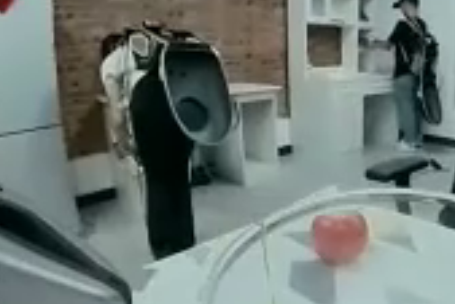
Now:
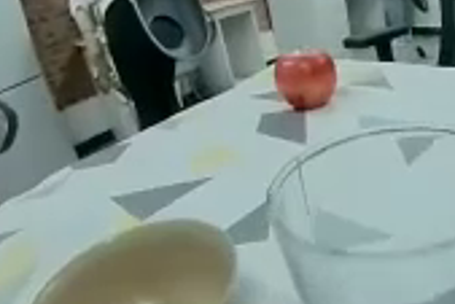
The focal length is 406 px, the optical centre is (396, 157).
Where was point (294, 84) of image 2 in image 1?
[330, 244]
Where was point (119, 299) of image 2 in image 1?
out of view
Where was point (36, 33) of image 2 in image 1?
[62, 81]
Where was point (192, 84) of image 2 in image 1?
[204, 159]
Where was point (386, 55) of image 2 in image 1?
[403, 186]
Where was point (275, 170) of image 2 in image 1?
out of view
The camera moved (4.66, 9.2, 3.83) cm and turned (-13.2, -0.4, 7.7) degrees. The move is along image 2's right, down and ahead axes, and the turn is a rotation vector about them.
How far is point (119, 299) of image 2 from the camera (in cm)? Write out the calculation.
Same point in image 1: out of view, so can't triangulate
Depth by eye ~ 20.3 cm
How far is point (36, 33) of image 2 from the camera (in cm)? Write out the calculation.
Same point in image 1: (62, 81)
Lens distortion: too large to triangulate
Depth by eye ~ 210.9 cm
